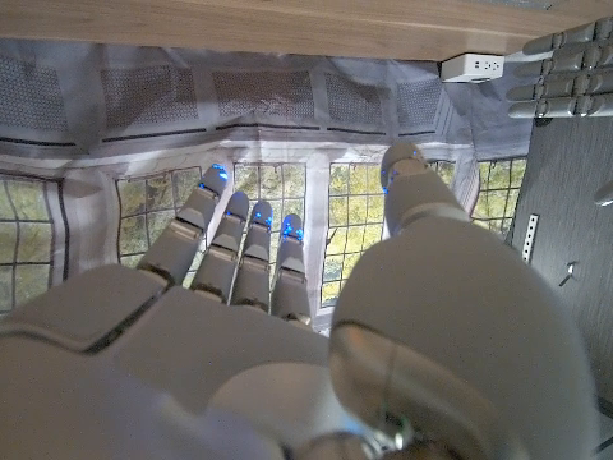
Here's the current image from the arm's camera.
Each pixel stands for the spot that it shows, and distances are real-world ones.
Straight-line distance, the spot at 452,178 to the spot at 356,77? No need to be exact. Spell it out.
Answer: thirty-nine centimetres
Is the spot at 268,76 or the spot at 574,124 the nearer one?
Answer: the spot at 268,76
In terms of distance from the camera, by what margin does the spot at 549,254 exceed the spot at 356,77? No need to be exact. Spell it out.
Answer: one hundred nine centimetres
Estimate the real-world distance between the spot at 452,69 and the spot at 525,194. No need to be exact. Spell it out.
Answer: one hundred forty-six centimetres
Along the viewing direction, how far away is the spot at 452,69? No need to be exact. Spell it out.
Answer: seventy-eight centimetres
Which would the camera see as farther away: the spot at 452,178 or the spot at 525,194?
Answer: the spot at 525,194
